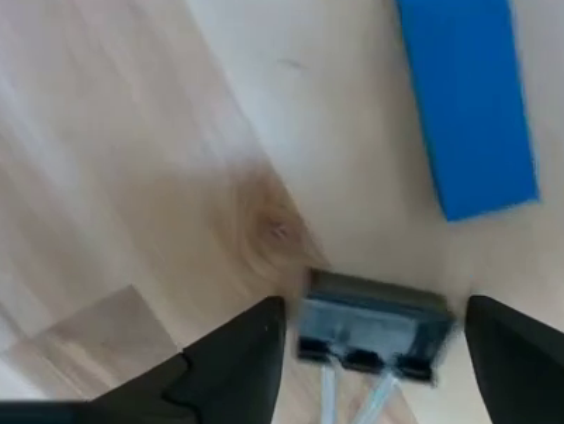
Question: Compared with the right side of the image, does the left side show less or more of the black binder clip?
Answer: less

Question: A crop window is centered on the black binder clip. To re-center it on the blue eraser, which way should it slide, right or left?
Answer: right

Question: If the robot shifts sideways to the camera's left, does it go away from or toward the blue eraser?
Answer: away from

